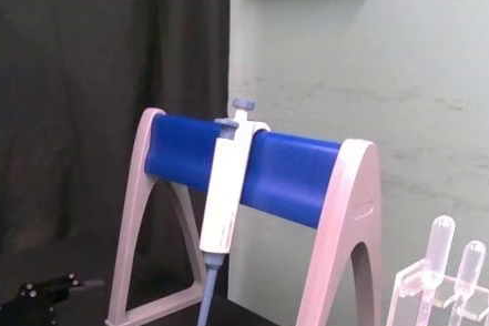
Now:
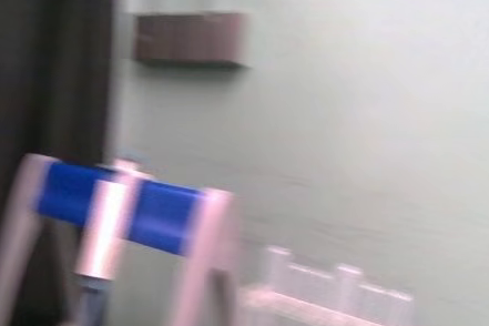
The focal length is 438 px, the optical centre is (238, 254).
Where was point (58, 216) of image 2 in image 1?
[173, 179]
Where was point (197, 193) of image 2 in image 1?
[326, 145]
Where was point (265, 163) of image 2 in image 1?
[409, 85]
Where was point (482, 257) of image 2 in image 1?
out of view
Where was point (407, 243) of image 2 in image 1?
out of view
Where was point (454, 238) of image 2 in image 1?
out of view
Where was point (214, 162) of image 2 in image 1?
[344, 90]
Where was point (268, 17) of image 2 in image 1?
out of view
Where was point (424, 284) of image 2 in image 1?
out of view
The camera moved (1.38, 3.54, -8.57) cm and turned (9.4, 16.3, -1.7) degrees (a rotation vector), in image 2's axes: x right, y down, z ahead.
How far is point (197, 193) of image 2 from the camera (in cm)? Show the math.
In image 1: (326, 145)
Lens distortion: small
With the camera's turn undone = (326, 145) rotated by (-9.4, -16.3, 1.7) degrees = (201, 221)
Parallax in y = 221 - 193 = 28 px
Pixels from centre = 221 - 254 = -33 px
Depth = (focal length × move down - pixels from centre × move ahead) / parallax = (438 × 3.54 - (-33) × (-8.57)) / 28 = (1550.52 - 282.81) / 28 = 1267.71 / 28 = 45.3 cm
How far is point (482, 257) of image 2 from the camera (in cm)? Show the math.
In image 1: out of view, so can't triangulate
Depth ≈ 68.2 cm
